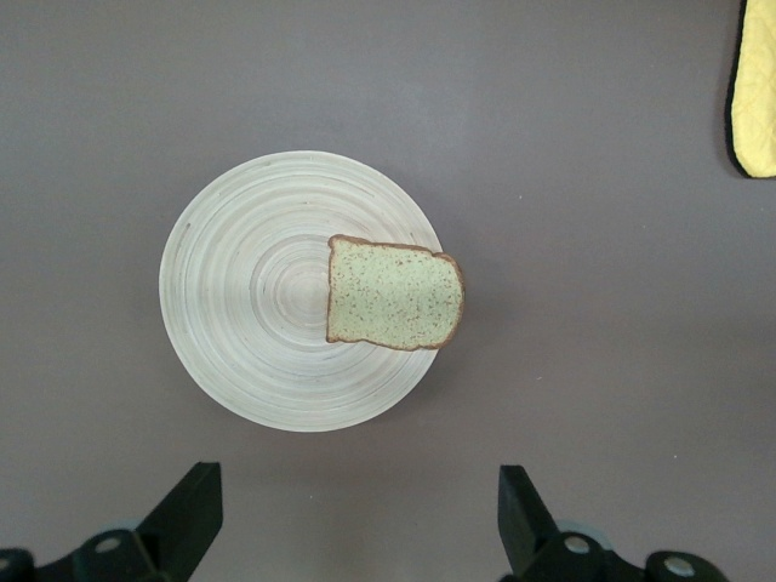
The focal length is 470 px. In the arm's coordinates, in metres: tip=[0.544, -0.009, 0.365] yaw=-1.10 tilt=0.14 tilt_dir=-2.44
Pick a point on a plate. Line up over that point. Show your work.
Plate: at (244, 273)
Going straight down, the gripper lands at: (370, 283)
Offset right in the picture ≈ -0.136 m
Offset up in the picture ≈ 0.010 m
Picture right, in the arm's axes = (cos(yaw), sin(yaw)) = (cos(-1.10), sin(-1.10)) = (0.454, -0.891)
Picture up, in the arm's axes = (-sin(yaw), cos(yaw)) = (0.891, 0.454)
Move = offset right × picture right + offset up × picture up = -0.136 × (0.454, -0.891) + 0.010 × (0.891, 0.454) = (-0.053, 0.126) m
Target = tip + move = (0.544, -0.009) + (-0.053, 0.126) = (0.491, 0.117) m
Length of the move = √((-0.053)² + 0.126²) = 0.137 m
Already lined up (within 0.02 m)? 0.137 ≥ 0.02, so no
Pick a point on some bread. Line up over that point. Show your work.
Bread: at (394, 294)
Going straight down, the gripper lands at: (370, 283)
Offset right in the picture ≈ 0.024 m
Offset up in the picture ≈ -0.010 m
Picture right, in the arm's axes = (cos(yaw), sin(yaw)) = (cos(-1.10), sin(-1.10)) = (0.454, -0.891)
Picture up, in the arm's axes = (-sin(yaw), cos(yaw)) = (0.891, 0.454)
Move = offset right × picture right + offset up × picture up = 0.024 × (0.454, -0.891) + (-0.010) × (0.891, 0.454) = (0.002, -0.026) m
Target = tip + move = (0.544, -0.009) + (0.002, -0.026) = (0.546, -0.035) m
Length of the move = √(0.002² + (-0.026)²) = 0.026 m
Already lined up (within 0.02 m)? 0.026 ≥ 0.02, so no
